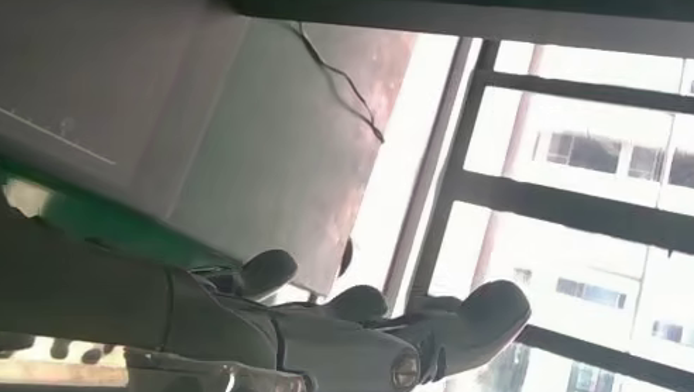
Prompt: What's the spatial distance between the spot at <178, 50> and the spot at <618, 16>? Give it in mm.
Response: About 259mm.

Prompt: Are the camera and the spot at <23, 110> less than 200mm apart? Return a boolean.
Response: False

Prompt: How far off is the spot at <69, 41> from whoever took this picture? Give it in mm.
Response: About 314mm.

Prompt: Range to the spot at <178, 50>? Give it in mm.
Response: About 383mm.

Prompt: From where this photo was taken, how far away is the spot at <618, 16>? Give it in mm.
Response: About 275mm.

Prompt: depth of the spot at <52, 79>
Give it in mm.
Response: About 314mm.

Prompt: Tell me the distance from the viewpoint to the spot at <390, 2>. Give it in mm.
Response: About 333mm.

